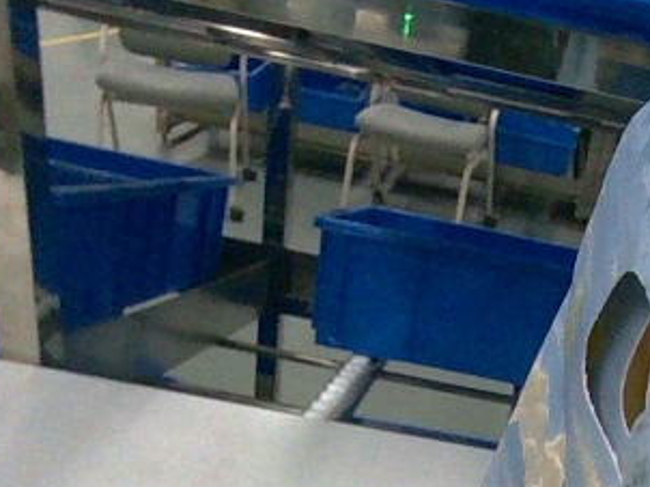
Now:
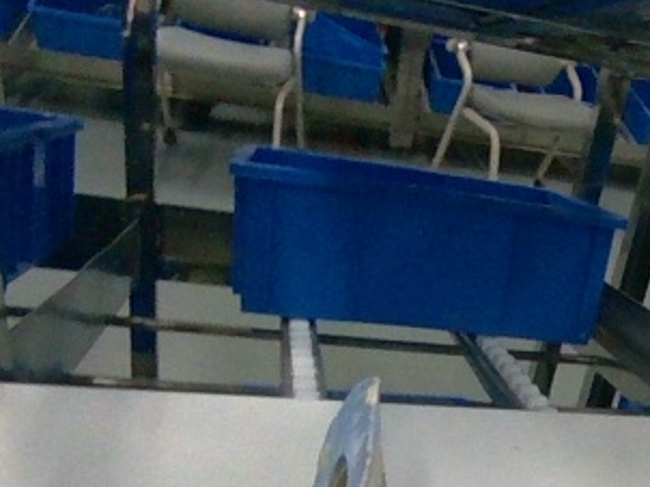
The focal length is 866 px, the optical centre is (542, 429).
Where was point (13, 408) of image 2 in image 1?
[38, 386]
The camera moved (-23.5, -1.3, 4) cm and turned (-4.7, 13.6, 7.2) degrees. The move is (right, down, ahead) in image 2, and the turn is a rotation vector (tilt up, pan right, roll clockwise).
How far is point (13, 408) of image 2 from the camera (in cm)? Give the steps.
Same point in image 1: (38, 386)
Lens distortion: small
With the camera's turn undone = (38, 386) rotated by (4.7, -13.6, -7.2) degrees = (-299, 390)
Parallax in x = -299 - 13 = -312 px
Pixels from centre = -299 - 542 = -841 px
Depth = (focal length * move right - pixels from centre * move ahead) / parallax = (866 * (-23.5) - (-841) * 4) / (-312) = (-20351 - (-3364)) / (-312) = -16987 / (-312) = 54.4 cm
